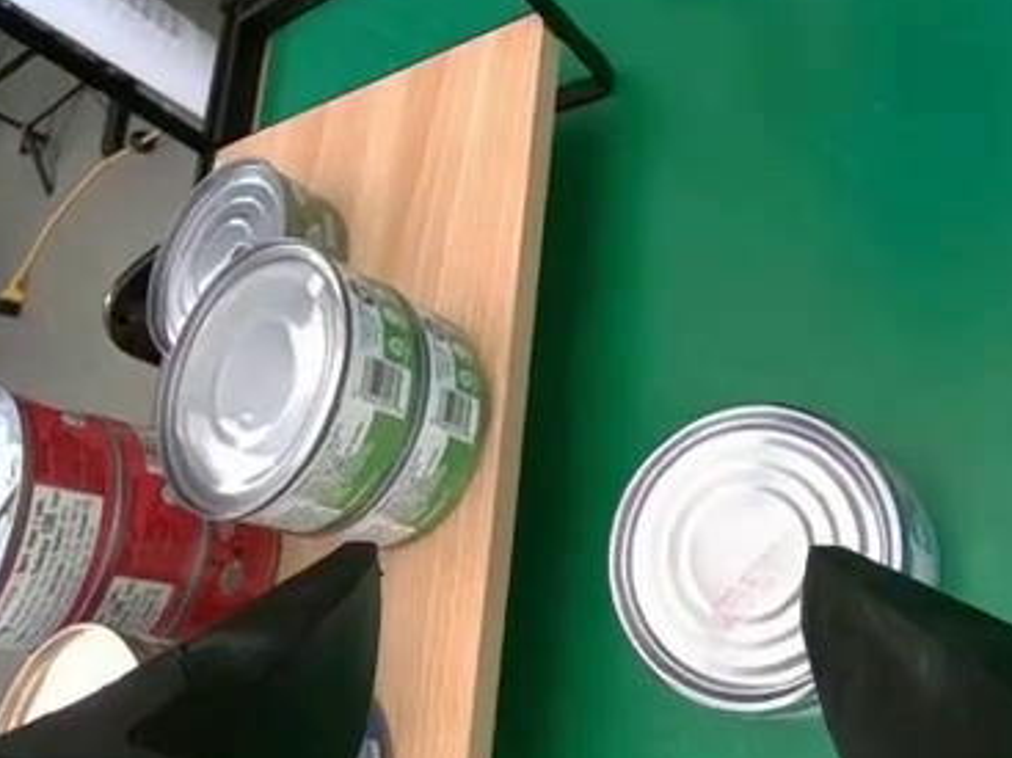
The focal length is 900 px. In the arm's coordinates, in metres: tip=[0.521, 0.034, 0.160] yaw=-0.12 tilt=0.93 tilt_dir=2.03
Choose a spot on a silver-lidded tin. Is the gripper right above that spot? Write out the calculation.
Silver-lidded tin: pixel (754, 558)
Where the gripper would land: (923, 706)
Offset right in the image ~ -0.029 m
Offset up in the image ~ 0.038 m
Image right, in the arm's axes = (cos(yaw), sin(yaw)) = (cos(-0.12), sin(-0.12)) = (0.993, -0.120)
Image up, in the arm's axes = (-sin(yaw), cos(yaw)) = (0.120, 0.993)
Move = offset right * image right + offset up * image up = -0.029 * (0.993, -0.120) + 0.038 * (0.120, 0.993) = (-0.024, 0.041) m
Goal = tip + move = (0.521, 0.034) + (-0.024, 0.041) = (0.497, 0.075) m
Length of the move = sqrt((-0.024)**2 + 0.041**2) = 0.048 m
Lined up (within 0.02 m)? 0.048 >= 0.02, so no
